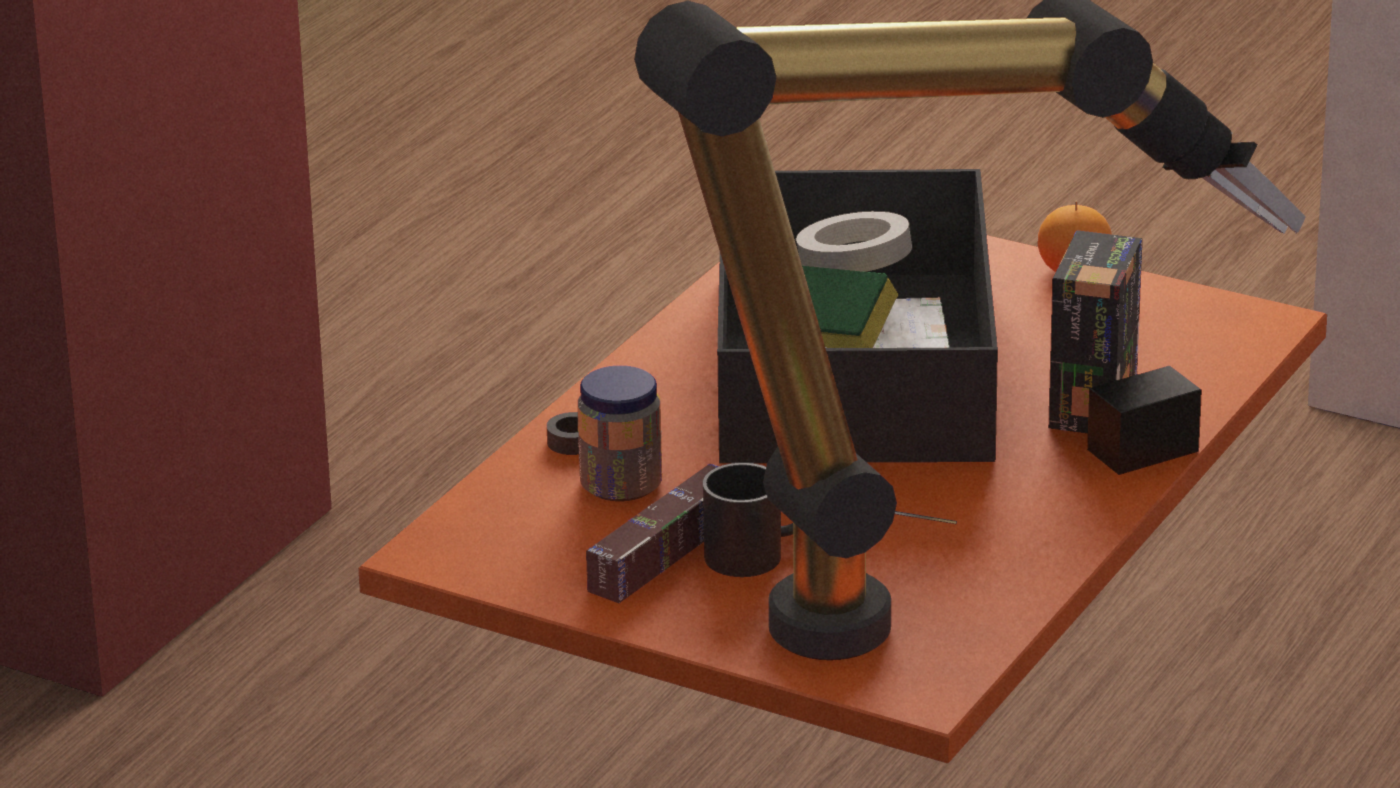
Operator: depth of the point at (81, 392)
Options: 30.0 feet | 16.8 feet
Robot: 16.8 feet
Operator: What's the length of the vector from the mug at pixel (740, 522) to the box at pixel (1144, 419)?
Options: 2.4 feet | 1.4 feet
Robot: 1.4 feet
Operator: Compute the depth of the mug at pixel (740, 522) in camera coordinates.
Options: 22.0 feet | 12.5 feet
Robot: 12.5 feet
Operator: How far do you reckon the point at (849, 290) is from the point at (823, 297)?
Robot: 0.1 feet
